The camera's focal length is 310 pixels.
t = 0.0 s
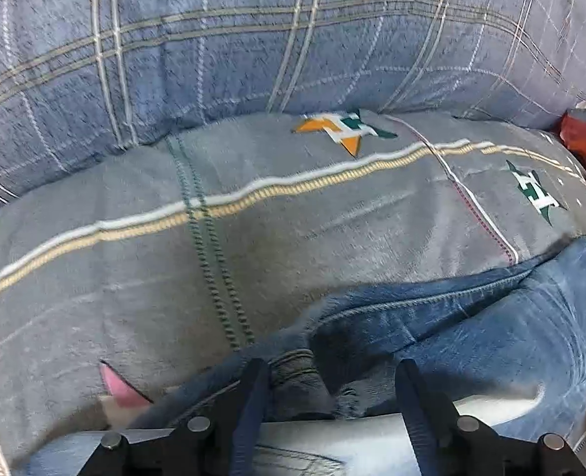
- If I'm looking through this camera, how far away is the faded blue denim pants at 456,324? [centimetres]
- That's 17.6 cm.
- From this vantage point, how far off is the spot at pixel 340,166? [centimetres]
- Roughly 25.2 cm from the viewpoint.
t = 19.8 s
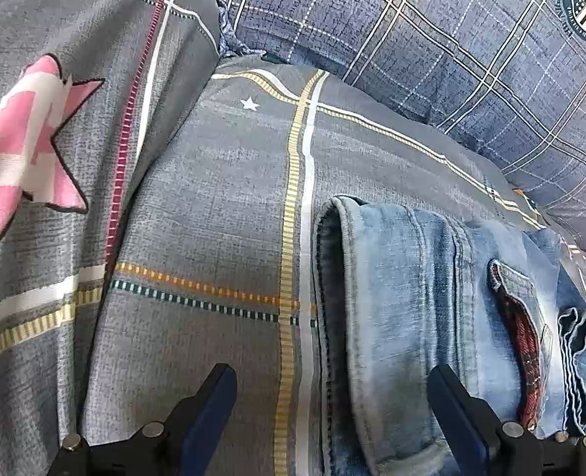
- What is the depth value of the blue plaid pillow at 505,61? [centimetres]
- Maybe 26.3 cm.
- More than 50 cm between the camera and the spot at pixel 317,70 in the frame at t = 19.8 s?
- no
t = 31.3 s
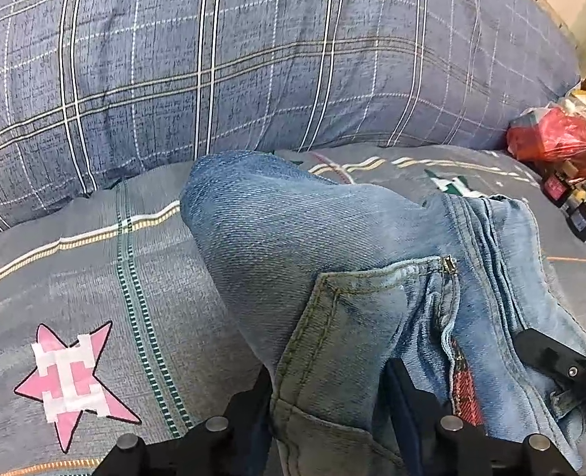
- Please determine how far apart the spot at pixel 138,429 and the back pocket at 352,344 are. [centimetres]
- roughly 14.2 cm
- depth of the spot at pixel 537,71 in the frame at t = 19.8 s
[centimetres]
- Roughly 26.1 cm.
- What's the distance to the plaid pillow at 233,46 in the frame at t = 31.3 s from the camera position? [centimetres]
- Somewhere near 28.9 cm.
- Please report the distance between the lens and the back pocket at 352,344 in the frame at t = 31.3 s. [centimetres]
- Around 11.0 cm.
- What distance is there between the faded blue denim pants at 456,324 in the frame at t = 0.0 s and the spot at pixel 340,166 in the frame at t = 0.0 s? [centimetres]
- roughly 15.5 cm
